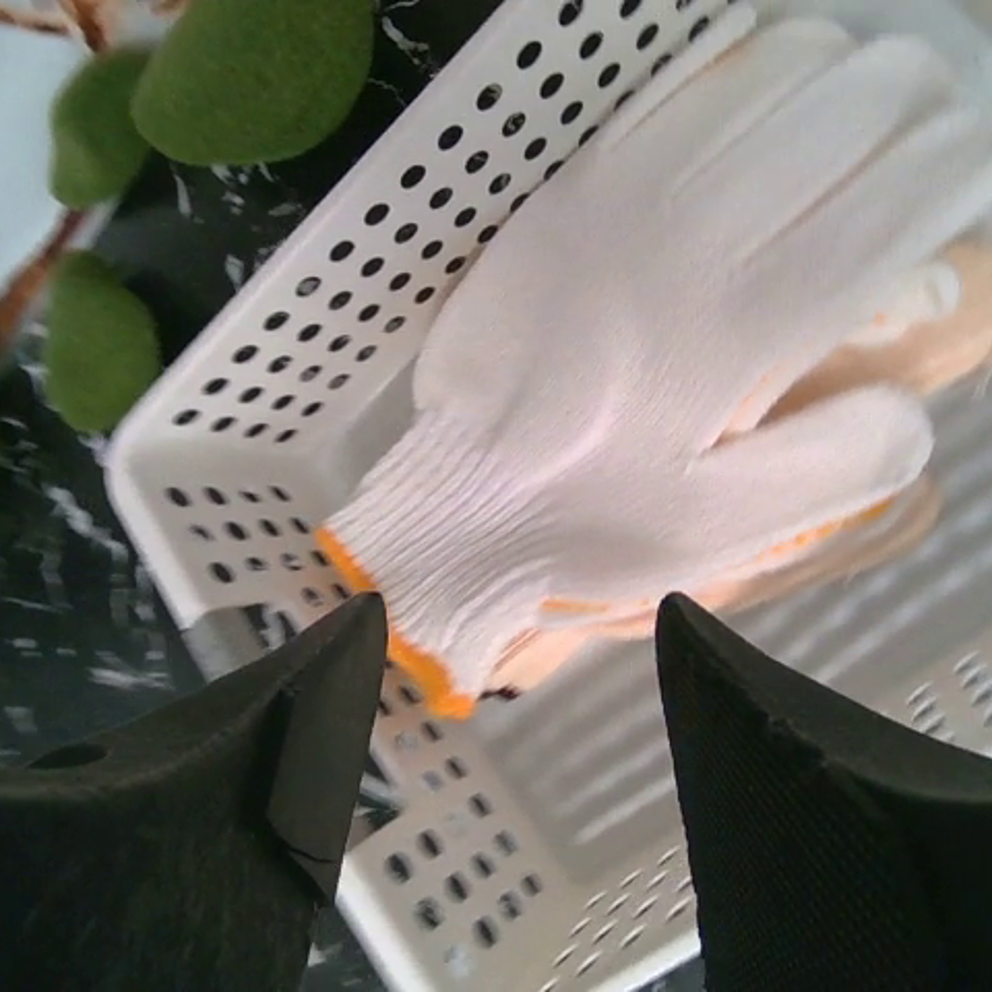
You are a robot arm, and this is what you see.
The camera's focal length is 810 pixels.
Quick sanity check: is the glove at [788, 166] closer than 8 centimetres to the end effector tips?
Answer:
No.
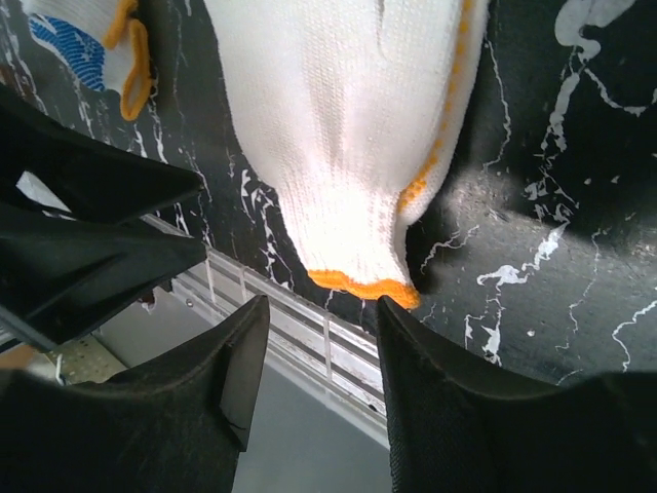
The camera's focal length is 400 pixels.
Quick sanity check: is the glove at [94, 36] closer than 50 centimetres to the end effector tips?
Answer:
Yes.
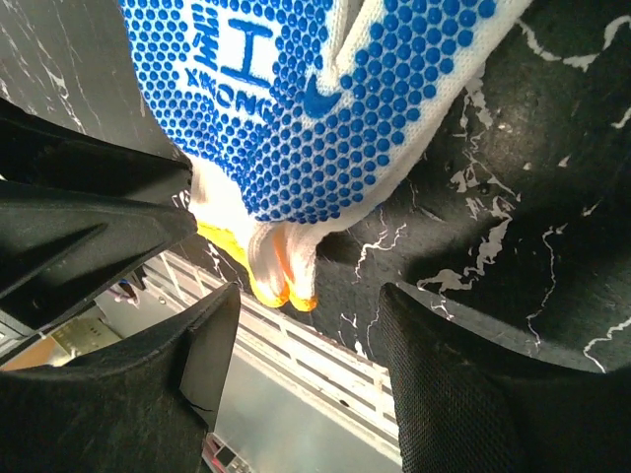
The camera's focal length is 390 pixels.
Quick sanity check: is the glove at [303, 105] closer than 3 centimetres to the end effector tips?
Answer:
No.
